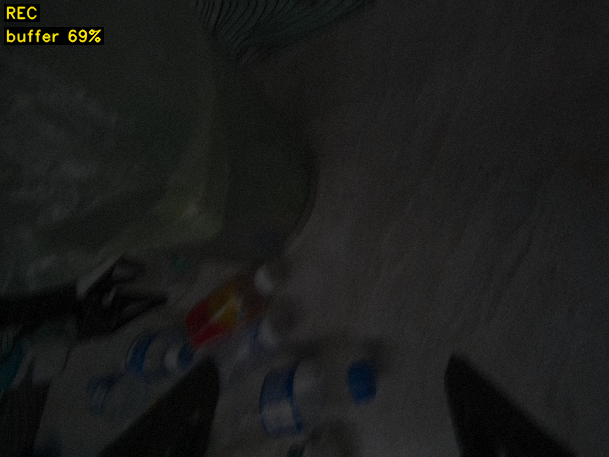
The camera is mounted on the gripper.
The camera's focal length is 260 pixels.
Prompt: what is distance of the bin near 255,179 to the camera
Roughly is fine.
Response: That's 263 mm.

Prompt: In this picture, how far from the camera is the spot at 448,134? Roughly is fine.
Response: I'd say 285 mm.

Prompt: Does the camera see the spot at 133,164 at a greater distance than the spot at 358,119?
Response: No

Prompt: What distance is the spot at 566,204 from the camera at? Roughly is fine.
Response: 214 mm from the camera.

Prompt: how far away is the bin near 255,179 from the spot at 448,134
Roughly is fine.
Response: Just about 224 mm.

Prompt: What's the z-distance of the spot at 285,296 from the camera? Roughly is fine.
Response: It's about 348 mm away.

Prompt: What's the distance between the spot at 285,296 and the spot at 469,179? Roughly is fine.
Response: Close to 258 mm.

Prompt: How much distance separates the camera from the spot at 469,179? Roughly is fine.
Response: Close to 262 mm.

